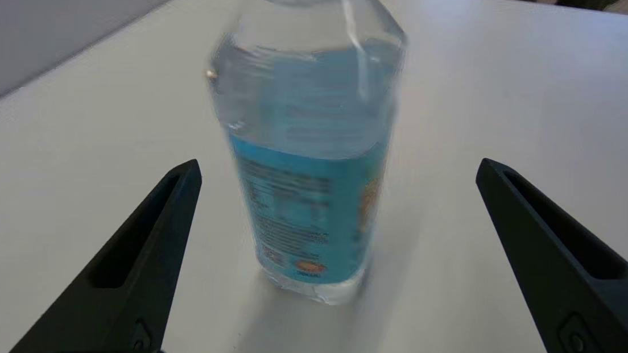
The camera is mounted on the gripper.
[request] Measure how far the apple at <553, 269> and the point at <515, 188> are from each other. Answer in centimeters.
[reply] Not visible.
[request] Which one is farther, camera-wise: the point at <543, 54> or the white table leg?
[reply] No white table leg visible.
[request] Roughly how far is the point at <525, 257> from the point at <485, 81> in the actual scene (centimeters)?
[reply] 27.8
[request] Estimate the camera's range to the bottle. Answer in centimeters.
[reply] 11.2
